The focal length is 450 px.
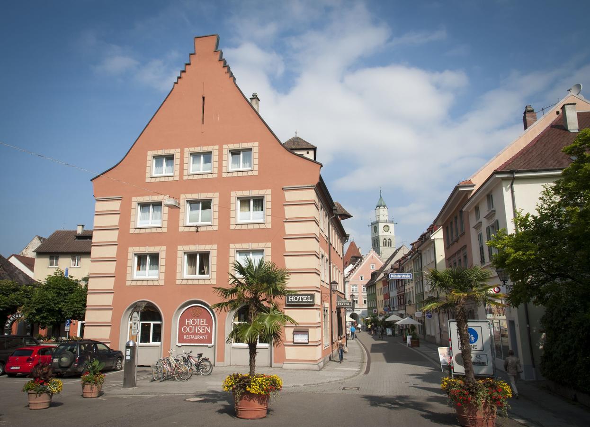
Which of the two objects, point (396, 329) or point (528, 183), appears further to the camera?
point (396, 329)

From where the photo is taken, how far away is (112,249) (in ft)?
82.0

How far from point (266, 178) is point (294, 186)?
163cm

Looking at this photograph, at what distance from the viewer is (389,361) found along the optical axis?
1089 inches

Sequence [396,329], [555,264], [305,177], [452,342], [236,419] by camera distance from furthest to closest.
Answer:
1. [396,329]
2. [305,177]
3. [452,342]
4. [555,264]
5. [236,419]

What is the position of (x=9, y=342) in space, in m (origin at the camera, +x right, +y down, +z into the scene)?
(-13.91, 6.29, 21.78)

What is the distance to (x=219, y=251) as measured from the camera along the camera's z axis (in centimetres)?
2359

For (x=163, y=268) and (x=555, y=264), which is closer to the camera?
(x=555, y=264)

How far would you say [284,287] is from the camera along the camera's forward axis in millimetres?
13078

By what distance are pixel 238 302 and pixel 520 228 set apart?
33.8ft

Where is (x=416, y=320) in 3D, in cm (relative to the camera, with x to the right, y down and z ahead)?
(1501, 1314, 5522)

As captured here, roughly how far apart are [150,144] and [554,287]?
21454 mm

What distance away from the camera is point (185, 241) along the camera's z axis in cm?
2411

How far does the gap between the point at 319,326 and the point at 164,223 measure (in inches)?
397

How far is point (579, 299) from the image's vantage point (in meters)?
13.2

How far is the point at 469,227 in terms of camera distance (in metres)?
28.1

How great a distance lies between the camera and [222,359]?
74.0 ft

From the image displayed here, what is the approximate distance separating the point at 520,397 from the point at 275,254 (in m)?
12.4

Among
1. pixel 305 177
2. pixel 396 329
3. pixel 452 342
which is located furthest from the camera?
pixel 396 329

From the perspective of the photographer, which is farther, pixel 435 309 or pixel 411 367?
pixel 411 367

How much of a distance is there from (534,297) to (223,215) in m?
15.3

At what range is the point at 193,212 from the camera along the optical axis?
2478 cm

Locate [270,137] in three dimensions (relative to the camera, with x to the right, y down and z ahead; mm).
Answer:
(-1363, -4141, 24500)
